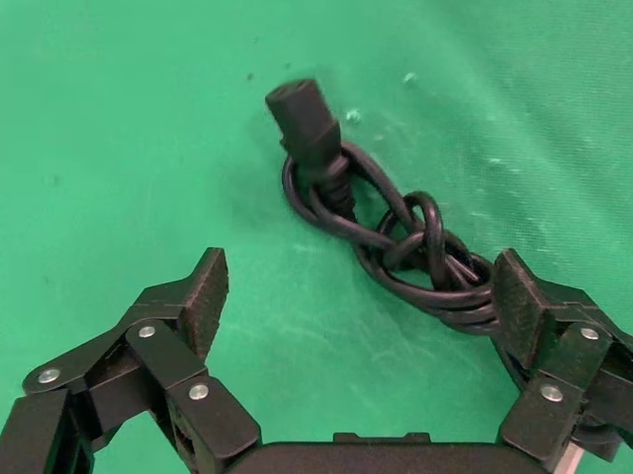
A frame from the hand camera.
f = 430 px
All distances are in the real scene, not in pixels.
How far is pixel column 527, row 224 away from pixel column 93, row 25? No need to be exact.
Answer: 218 millimetres
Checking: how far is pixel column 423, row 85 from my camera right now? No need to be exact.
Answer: 194 millimetres
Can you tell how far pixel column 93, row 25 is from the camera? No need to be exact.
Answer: 194 millimetres
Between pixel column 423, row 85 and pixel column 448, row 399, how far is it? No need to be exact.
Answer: 154 millimetres
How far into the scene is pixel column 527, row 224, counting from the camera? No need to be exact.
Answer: 201 millimetres
